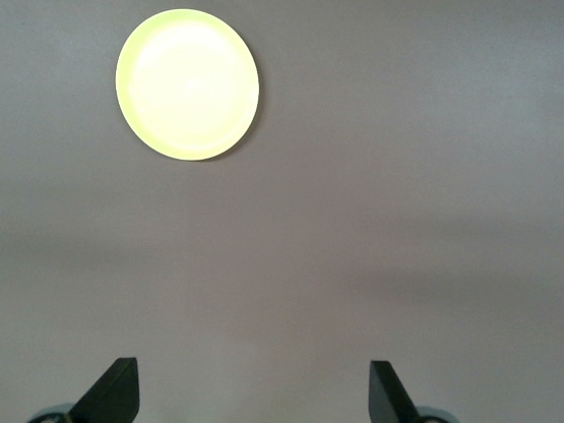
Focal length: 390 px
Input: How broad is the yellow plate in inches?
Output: about 7.3 inches
